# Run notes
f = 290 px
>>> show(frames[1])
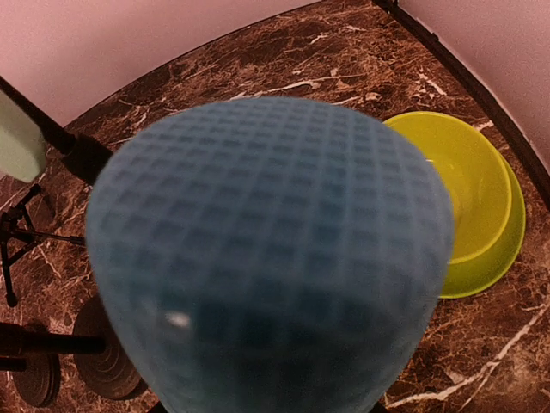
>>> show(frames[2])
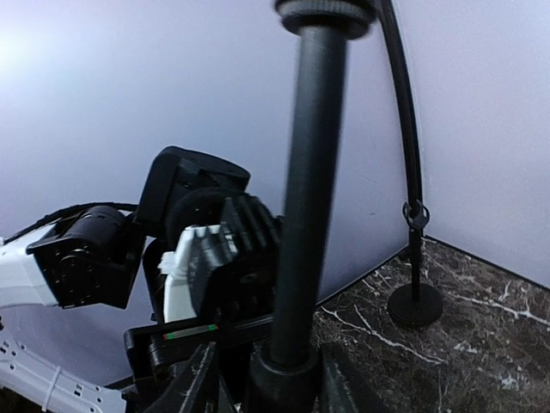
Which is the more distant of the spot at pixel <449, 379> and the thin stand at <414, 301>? the thin stand at <414, 301>
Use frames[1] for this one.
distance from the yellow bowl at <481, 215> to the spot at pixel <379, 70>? 19.8cm
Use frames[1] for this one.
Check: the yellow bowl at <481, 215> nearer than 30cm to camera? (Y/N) Y
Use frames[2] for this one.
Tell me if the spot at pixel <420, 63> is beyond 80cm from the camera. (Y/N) N
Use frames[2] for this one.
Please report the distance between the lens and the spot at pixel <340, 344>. 49.5cm
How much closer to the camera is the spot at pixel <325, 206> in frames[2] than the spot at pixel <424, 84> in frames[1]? 20.1cm
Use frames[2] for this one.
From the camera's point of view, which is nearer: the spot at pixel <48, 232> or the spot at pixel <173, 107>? the spot at pixel <48, 232>
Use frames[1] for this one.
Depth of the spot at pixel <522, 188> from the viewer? 19.6cm
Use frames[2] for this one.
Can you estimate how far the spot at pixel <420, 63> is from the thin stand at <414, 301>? 51.4cm
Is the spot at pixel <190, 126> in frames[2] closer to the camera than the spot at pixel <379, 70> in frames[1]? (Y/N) N
